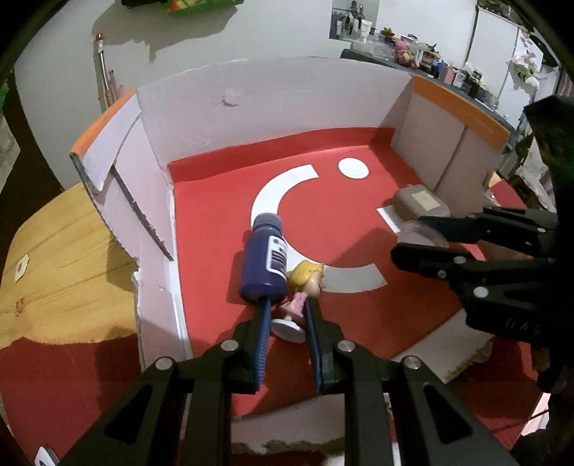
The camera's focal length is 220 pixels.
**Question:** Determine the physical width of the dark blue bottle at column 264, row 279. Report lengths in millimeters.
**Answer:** 25

